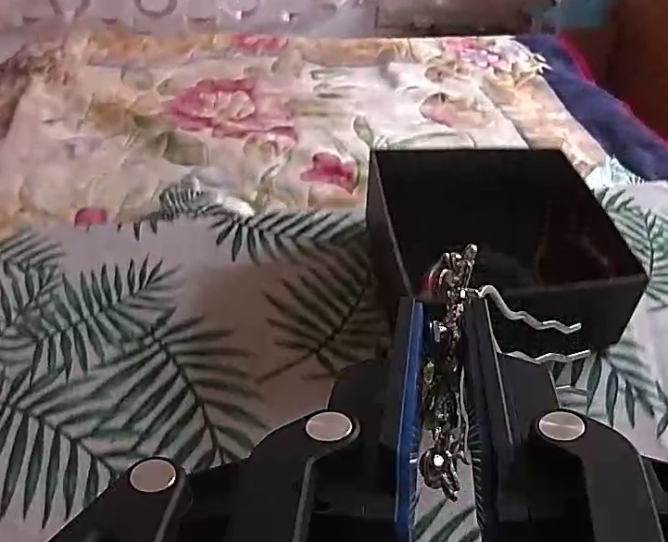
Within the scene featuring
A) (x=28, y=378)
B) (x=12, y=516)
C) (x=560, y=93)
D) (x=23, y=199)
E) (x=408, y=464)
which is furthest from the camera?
(x=560, y=93)

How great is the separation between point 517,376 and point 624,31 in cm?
200.8

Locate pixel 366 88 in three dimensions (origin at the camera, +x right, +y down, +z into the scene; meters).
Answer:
(0.064, -0.388, 1.176)

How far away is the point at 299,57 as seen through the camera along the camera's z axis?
50.15 inches

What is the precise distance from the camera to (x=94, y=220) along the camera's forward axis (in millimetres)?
786

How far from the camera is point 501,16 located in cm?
202.9

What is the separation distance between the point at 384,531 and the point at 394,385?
0.093 feet

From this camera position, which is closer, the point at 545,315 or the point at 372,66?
the point at 545,315

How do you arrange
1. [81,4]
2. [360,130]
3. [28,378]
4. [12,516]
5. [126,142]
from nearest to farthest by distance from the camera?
[12,516] < [28,378] < [126,142] < [360,130] < [81,4]

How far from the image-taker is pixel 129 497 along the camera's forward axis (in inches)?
2.83

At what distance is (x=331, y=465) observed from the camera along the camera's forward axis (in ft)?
0.26

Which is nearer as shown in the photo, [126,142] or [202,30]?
[126,142]

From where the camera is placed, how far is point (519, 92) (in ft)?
3.90

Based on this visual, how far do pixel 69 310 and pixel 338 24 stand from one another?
6.380ft

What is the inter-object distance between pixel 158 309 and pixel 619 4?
1.96 meters

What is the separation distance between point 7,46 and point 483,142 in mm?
1811

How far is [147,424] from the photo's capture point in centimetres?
25.9

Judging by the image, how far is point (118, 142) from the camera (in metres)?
0.95

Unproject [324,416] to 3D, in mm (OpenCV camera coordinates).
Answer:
(-2, 22, 87)

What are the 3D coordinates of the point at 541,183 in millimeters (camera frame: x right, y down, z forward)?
(133, -55, 347)

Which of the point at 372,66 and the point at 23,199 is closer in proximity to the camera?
the point at 23,199

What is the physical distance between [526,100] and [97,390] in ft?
3.72

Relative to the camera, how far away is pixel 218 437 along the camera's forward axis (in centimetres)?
25.7
